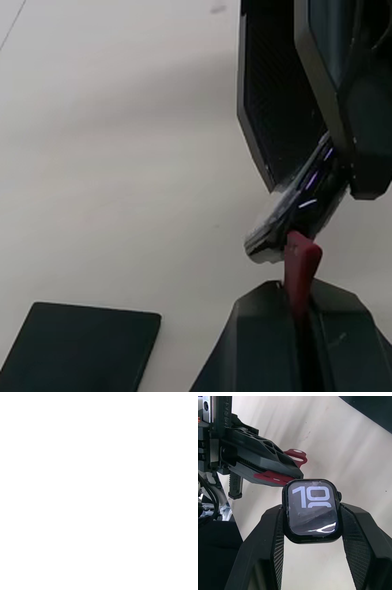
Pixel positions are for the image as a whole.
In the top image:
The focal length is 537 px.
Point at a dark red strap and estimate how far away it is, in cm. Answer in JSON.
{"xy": [301, 259], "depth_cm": 8.4}
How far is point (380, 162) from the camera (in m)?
0.088
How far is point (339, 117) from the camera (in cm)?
8.5
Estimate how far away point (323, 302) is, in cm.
8.2
